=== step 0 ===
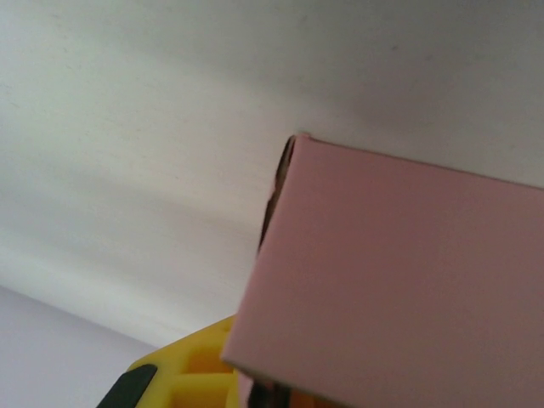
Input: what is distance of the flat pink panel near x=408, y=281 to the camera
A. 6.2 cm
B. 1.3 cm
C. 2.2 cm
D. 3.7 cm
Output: A
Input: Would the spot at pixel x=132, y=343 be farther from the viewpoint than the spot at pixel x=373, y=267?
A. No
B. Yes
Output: B
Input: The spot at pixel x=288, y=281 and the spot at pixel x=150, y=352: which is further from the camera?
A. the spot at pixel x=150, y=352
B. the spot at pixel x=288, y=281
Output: A
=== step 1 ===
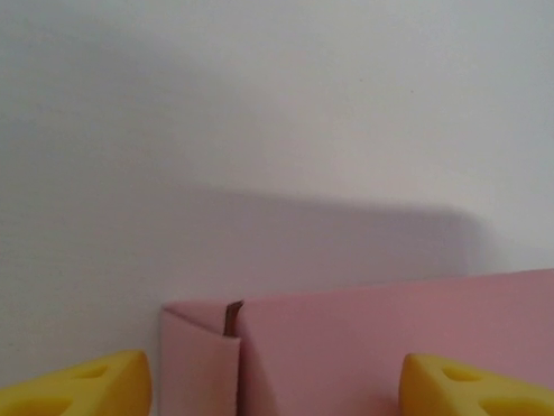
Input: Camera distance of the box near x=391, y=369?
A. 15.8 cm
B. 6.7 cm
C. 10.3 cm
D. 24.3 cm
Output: C
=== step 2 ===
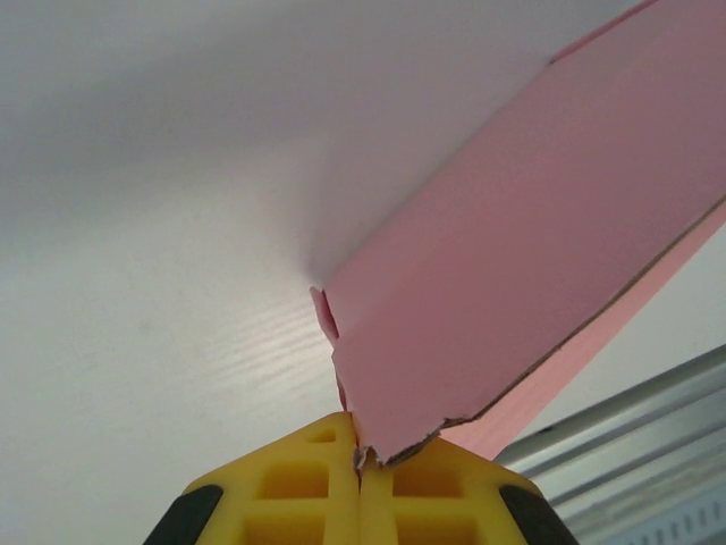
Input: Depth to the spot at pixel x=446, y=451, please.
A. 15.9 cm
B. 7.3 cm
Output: B
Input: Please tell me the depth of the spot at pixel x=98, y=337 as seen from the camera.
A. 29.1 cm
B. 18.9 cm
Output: B
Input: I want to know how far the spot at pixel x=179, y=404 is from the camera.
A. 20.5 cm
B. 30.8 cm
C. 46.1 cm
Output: A
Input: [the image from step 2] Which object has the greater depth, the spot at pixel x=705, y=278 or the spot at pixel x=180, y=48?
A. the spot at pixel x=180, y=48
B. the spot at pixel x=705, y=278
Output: B
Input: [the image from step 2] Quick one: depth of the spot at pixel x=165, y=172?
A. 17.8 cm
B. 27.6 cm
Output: A
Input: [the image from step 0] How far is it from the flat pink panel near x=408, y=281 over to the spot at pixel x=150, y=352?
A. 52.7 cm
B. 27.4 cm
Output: A
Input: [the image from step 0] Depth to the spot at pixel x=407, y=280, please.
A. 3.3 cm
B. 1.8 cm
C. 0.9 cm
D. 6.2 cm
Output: D
